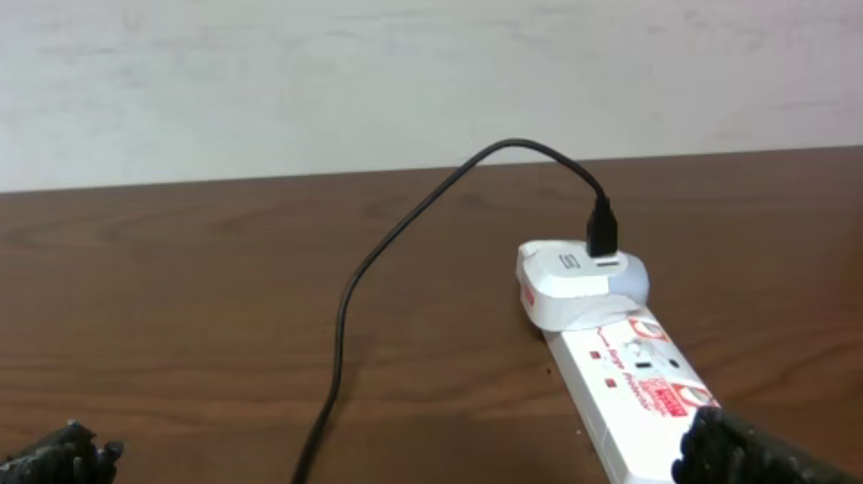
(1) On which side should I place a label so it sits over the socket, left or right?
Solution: right
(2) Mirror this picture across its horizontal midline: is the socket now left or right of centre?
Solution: right
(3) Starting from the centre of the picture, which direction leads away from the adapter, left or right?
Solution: left
